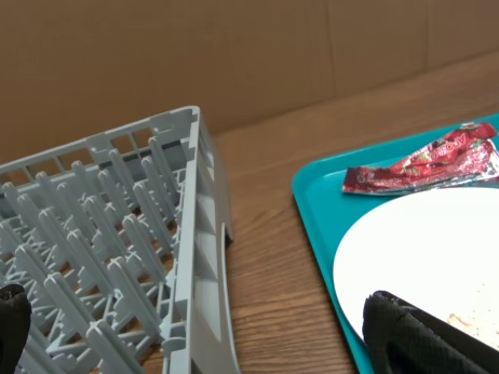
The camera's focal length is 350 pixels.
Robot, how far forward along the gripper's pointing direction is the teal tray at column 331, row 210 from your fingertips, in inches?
9.3 inches
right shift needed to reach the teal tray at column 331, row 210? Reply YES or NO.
YES
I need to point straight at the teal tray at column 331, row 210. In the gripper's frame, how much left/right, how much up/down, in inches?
right 5.3 inches; down 4.4 inches
